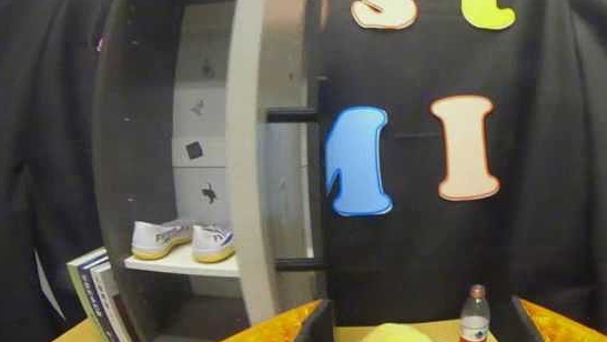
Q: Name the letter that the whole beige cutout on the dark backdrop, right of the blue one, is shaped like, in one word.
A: I
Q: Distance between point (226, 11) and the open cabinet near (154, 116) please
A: 32.7 centimetres
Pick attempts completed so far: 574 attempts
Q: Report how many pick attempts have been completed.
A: 574 attempts
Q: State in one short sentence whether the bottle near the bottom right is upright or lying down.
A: The bottle is standing upright.
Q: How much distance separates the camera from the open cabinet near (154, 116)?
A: 73.2 centimetres
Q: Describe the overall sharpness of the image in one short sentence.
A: The image is somewhat soft and slightly blurry.
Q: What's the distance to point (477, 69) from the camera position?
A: 84.9 centimetres
